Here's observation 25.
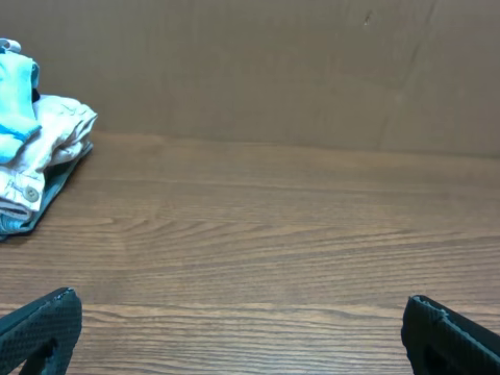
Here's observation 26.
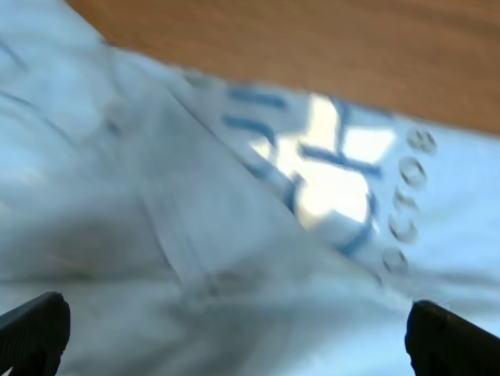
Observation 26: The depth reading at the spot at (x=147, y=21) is 19.9 cm.
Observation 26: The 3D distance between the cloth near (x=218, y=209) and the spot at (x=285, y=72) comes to 9.0 cm.
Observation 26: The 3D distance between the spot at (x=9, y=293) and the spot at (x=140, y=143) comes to 10.8 cm.
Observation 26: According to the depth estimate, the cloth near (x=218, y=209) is 20.3 cm from the camera.
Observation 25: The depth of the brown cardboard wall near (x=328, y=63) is 55.8 cm.
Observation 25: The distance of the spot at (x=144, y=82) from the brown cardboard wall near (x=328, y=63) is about 30.4 cm.
